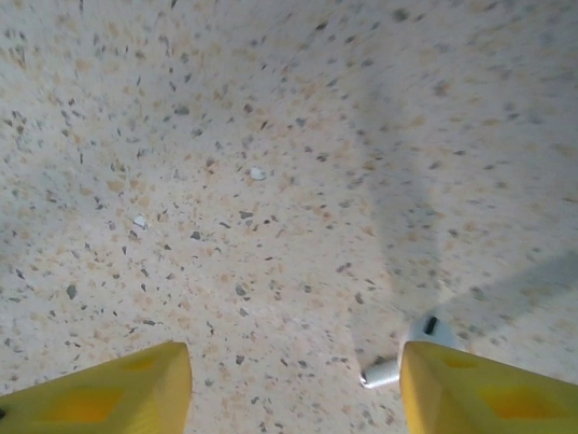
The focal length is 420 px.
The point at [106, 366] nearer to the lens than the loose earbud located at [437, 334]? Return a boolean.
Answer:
true
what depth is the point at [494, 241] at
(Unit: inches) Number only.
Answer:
5.2
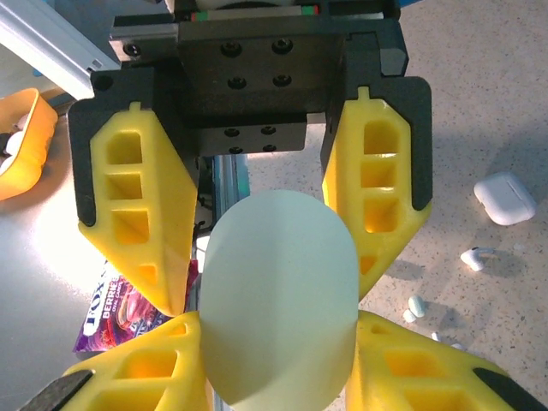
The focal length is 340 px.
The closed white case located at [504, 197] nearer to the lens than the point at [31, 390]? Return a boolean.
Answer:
true
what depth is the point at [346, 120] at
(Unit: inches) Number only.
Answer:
3.9
